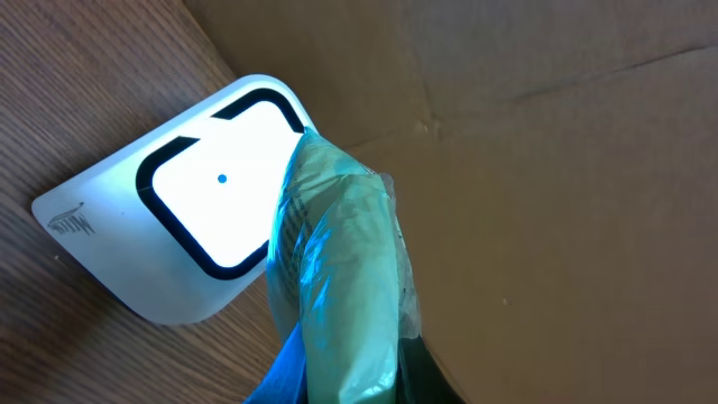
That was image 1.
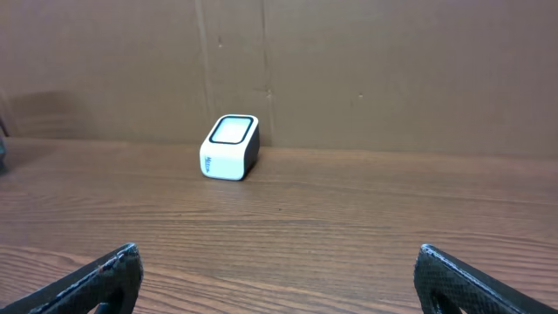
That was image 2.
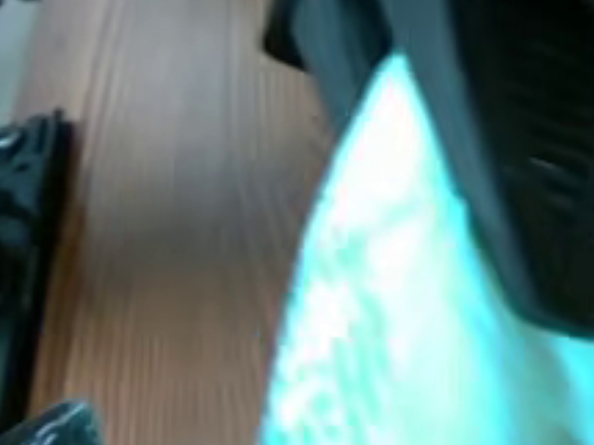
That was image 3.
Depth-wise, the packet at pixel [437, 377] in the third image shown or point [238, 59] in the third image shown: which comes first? the packet at pixel [437, 377] in the third image shown
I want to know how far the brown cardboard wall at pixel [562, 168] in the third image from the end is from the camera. around 230 millimeters
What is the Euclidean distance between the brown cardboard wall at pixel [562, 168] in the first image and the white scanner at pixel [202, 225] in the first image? around 214 millimeters
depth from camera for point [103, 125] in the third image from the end around 204 millimeters
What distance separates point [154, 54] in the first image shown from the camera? around 231 millimeters
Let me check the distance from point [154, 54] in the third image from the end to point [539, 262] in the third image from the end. around 315 millimeters
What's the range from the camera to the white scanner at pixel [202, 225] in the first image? around 172 millimeters
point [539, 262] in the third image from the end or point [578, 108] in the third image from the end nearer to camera point [578, 108] in the third image from the end
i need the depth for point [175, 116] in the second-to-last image around 695 millimeters
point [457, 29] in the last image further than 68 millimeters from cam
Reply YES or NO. YES
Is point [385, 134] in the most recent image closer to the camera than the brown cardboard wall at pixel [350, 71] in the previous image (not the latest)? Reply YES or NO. YES
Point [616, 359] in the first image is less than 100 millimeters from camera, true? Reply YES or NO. NO
